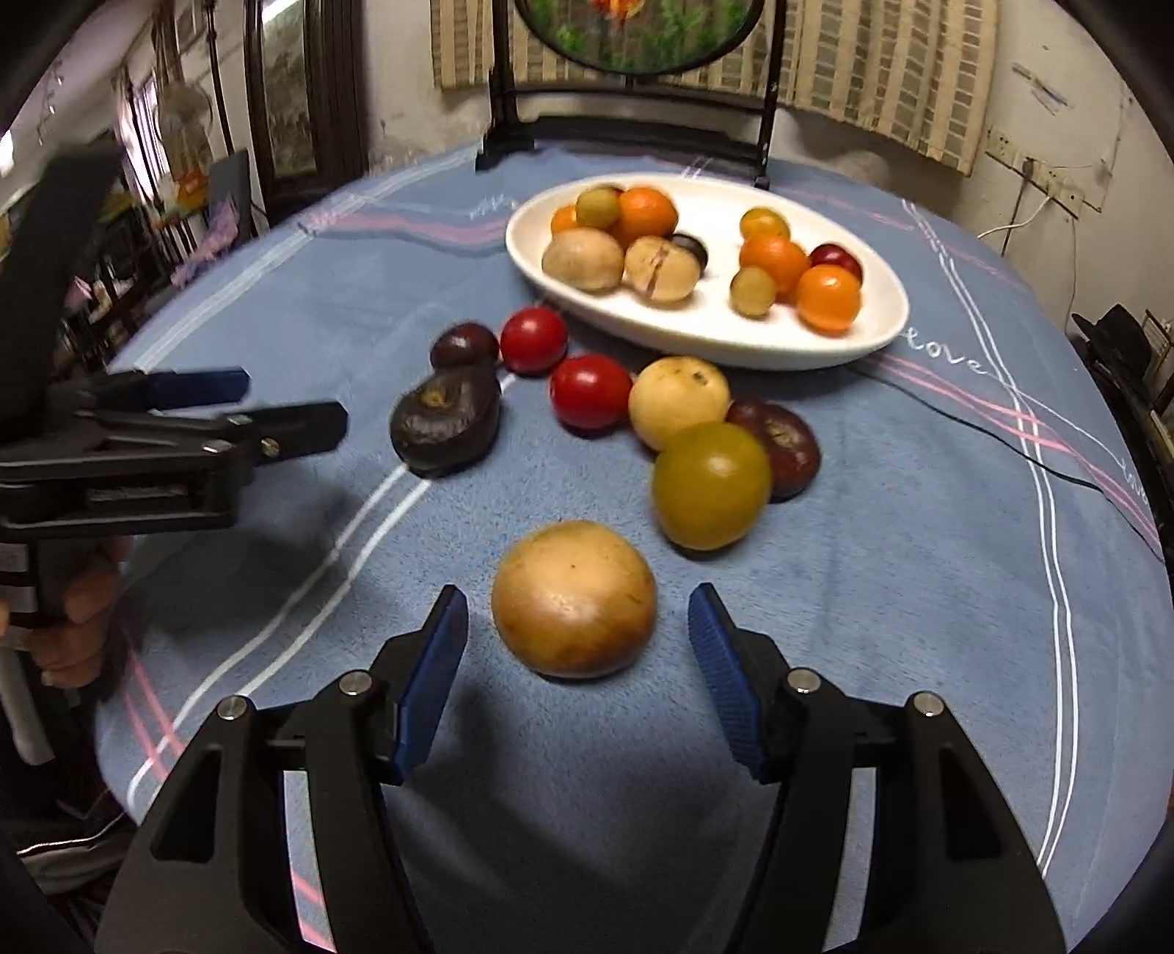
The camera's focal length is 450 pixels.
**Would a person facing the camera need to reach to their left to get the white oval plate at x=797, y=349?
a. no b. yes**
b. yes

**Facing the same way as the lens, would the white oval plate at x=797, y=349 be off to your left or right?
a. right b. left**
a. right

